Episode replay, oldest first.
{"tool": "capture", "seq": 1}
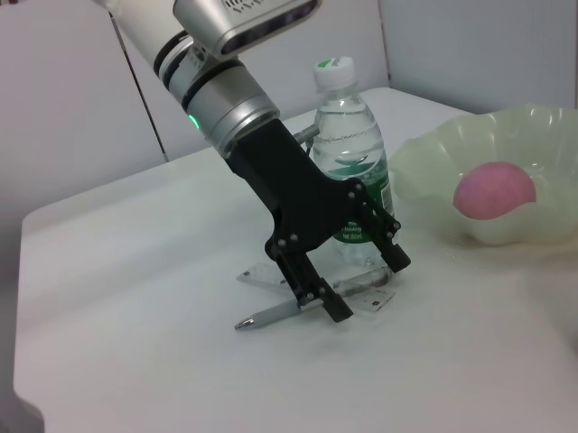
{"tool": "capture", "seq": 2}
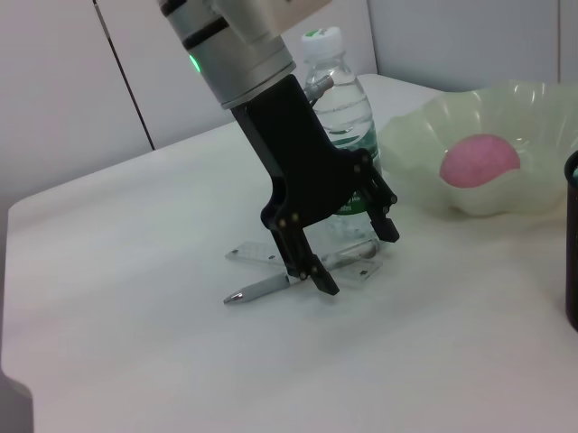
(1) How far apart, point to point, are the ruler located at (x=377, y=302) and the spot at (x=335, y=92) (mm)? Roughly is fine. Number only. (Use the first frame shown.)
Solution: 171
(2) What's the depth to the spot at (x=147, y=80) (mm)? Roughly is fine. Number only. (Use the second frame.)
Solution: 822
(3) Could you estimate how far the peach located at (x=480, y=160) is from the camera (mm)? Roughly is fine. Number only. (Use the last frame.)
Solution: 461
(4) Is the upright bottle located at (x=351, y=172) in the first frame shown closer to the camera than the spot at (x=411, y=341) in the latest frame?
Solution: No
